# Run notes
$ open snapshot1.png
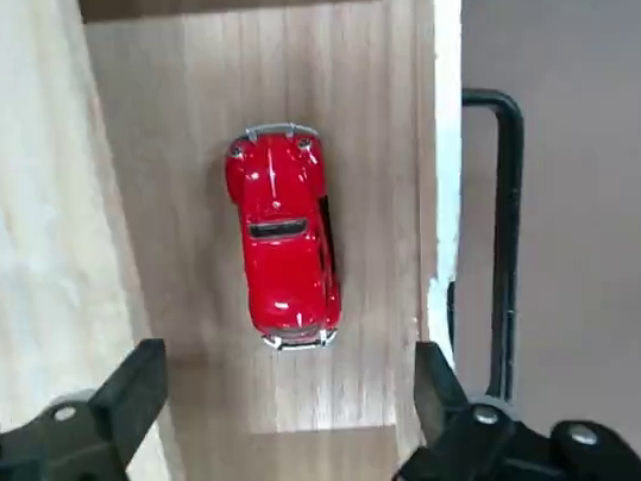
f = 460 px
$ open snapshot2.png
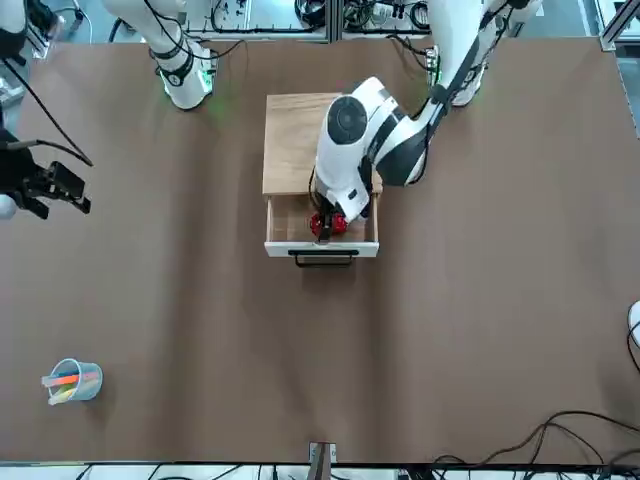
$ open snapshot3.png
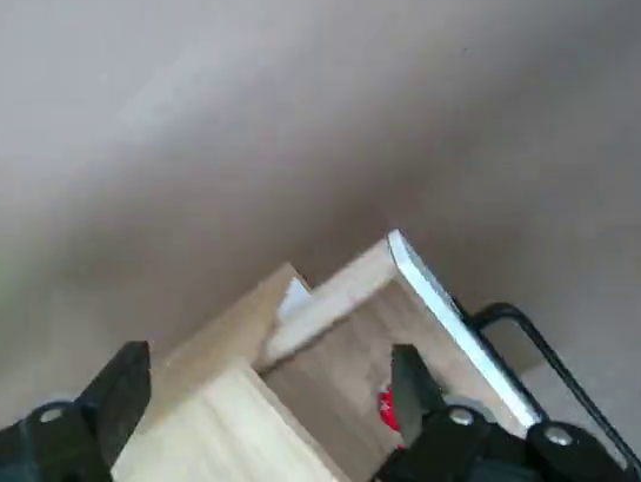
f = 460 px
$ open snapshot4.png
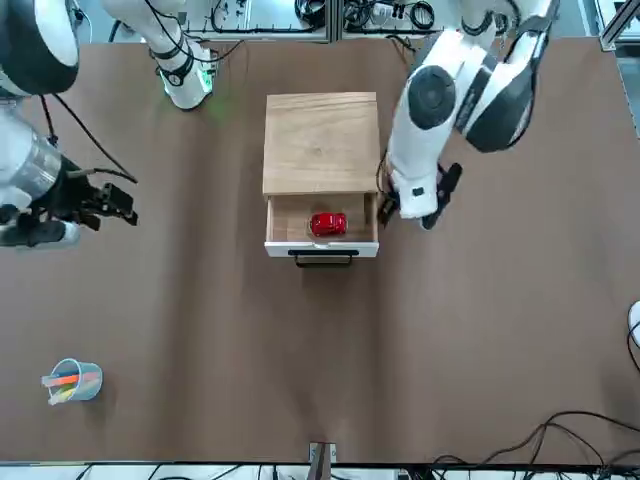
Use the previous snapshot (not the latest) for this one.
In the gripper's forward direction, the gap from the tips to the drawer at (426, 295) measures 5.0 inches.
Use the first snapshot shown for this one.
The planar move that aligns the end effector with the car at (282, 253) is 0.3 inches left and 0.8 inches up.
